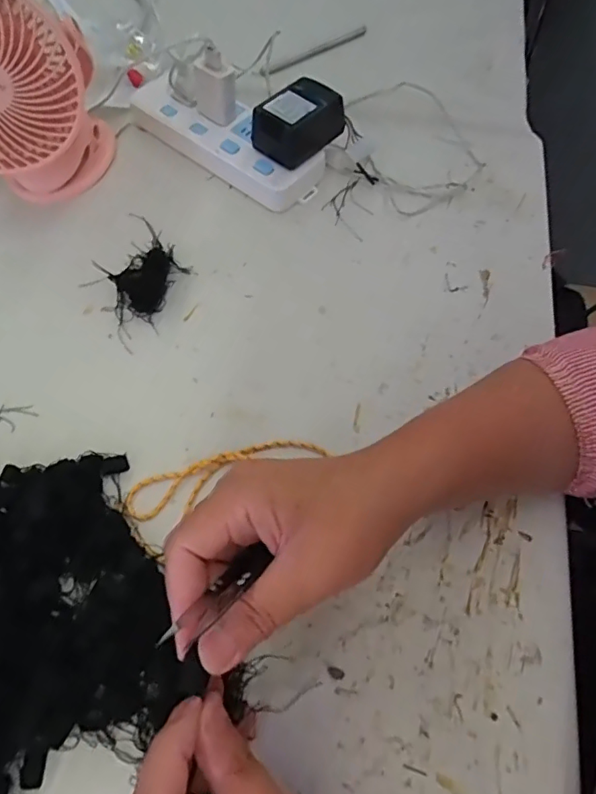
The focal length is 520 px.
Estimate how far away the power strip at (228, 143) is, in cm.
51.1
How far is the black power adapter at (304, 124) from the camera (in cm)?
46.0
